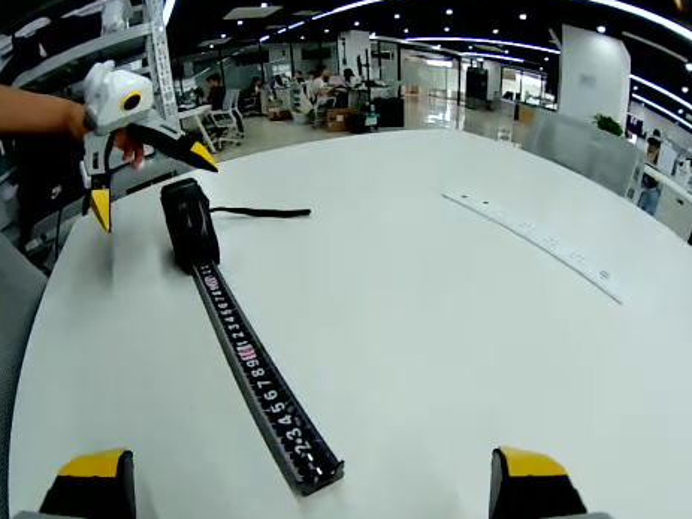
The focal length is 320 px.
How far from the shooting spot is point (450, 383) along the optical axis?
7.38 inches

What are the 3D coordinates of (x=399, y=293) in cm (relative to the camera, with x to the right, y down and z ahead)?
(4.6, 2.8, 26.4)

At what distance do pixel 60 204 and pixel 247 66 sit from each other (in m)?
5.733

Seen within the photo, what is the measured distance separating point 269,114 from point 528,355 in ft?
19.518

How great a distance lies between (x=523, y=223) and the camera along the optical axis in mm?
391

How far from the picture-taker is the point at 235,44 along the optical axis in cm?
483.5

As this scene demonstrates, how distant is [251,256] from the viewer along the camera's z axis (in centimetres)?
31.7

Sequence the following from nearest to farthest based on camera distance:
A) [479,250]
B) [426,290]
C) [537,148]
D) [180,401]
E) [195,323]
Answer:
[180,401]
[195,323]
[426,290]
[479,250]
[537,148]

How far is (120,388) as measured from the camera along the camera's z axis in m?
0.174

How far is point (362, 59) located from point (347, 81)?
878mm

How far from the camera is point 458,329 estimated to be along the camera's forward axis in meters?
0.228

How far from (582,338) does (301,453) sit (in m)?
0.247

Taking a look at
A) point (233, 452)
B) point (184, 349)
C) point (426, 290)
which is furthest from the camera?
point (426, 290)

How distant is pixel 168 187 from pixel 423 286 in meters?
0.267

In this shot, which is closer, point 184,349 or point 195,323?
point 184,349

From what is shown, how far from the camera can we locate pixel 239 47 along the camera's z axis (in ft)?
16.117

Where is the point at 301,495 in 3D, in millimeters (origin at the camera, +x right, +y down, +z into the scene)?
(-21, 119, 127)

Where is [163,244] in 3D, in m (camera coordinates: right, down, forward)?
(-0.227, -0.026, 0.352)

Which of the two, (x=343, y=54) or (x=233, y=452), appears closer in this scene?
(x=233, y=452)

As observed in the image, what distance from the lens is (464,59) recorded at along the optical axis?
5.051 m

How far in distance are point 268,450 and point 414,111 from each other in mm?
5667

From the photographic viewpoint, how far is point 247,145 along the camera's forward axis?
3914mm

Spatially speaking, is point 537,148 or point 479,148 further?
point 537,148
